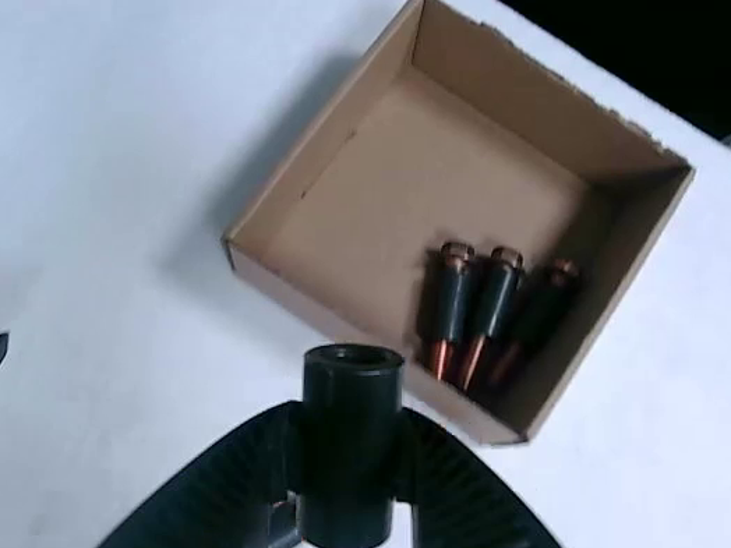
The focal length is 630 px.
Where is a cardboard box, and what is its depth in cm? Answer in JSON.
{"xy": [387, 169], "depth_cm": 32.5}
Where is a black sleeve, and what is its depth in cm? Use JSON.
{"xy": [352, 377], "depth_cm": 11.7}
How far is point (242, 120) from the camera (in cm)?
32.7
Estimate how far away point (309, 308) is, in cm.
28.2
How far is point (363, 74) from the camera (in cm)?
28.4
